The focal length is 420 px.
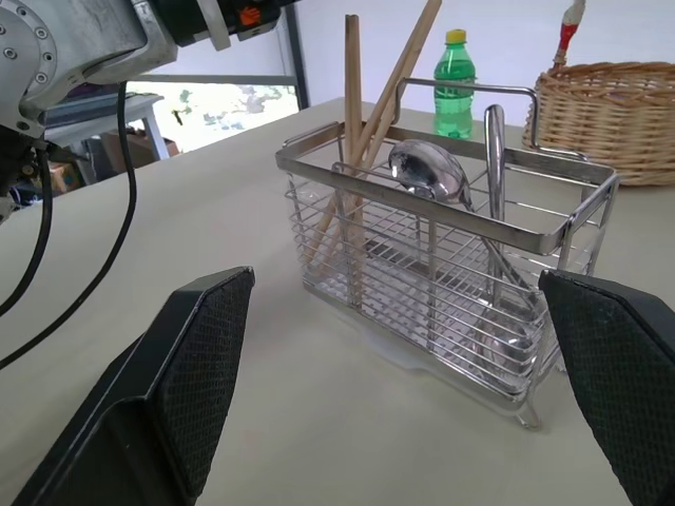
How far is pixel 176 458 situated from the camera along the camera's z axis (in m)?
0.062

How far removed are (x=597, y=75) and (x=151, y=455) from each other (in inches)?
27.26

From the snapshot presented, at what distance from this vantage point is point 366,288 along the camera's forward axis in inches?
13.01

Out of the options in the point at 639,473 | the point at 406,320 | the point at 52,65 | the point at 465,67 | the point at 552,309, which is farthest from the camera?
the point at 465,67

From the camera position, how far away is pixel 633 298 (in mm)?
73

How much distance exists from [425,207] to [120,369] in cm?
20.0

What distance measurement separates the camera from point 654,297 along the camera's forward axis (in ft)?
0.243

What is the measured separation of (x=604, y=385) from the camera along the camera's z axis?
75 millimetres

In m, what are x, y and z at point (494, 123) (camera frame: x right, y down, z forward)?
(0.098, -0.078, 0.254)

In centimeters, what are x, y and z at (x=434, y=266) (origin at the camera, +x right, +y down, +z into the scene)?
(5.9, 0.8, 24.5)

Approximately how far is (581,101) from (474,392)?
371 millimetres

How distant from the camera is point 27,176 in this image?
0.253m

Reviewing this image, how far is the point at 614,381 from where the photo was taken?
72 mm

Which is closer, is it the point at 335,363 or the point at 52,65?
the point at 52,65

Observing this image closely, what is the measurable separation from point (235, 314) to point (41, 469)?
4.4 centimetres

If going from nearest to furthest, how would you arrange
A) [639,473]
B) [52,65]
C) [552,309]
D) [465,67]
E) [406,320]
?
1. [639,473]
2. [552,309]
3. [52,65]
4. [406,320]
5. [465,67]

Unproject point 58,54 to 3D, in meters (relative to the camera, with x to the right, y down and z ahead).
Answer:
(-0.147, -0.106, 0.221)

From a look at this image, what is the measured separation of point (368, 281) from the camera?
32.7cm

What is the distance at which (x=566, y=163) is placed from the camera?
0.800 feet

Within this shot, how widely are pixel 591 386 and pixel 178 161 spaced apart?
763 millimetres

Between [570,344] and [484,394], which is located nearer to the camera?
[570,344]
